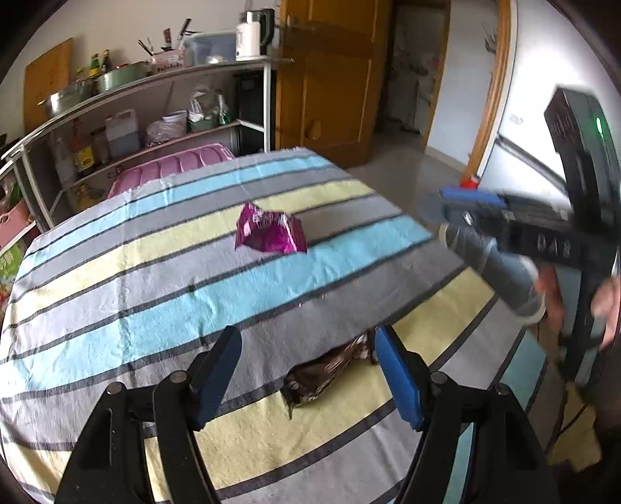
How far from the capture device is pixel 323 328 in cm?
16.7

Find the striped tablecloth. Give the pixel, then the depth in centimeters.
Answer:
[136,295], 17.0 centimeters

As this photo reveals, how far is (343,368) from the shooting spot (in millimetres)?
142

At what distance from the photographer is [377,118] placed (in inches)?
95.25

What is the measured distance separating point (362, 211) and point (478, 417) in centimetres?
24.9

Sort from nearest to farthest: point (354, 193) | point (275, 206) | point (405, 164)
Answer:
point (275, 206)
point (354, 193)
point (405, 164)

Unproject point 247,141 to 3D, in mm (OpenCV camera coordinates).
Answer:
(-321, -671, 1125)

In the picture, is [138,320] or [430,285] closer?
[138,320]

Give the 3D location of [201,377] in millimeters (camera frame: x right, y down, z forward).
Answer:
(-37, 39, 72)

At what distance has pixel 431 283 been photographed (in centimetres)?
20.2

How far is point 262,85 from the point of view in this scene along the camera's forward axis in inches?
36.82

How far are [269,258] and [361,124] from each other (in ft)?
4.976

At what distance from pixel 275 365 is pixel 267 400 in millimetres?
25

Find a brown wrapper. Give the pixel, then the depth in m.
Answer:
(326, 372), 0.136 m

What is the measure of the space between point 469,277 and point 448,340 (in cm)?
9.1

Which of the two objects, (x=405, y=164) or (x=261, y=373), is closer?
(x=261, y=373)

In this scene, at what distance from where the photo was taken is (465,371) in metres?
0.140

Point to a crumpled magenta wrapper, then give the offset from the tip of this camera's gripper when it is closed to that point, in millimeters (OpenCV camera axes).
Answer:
(271, 233), offset (-29, -63, 66)

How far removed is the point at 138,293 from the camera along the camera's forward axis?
172 mm

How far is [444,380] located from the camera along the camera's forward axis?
0.227 ft
